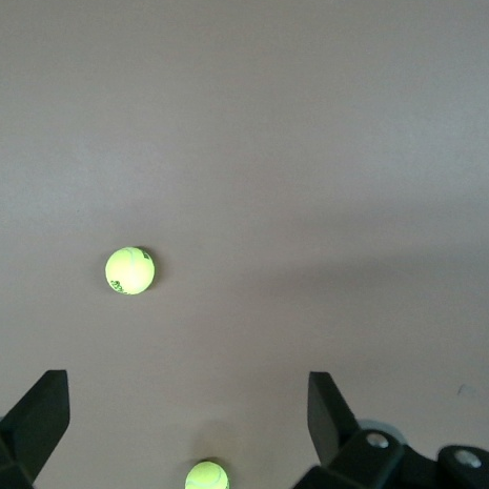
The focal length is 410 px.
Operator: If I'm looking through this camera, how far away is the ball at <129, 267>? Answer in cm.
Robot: 57.5 centimetres
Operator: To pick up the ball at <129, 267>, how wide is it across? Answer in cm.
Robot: 6.8 centimetres
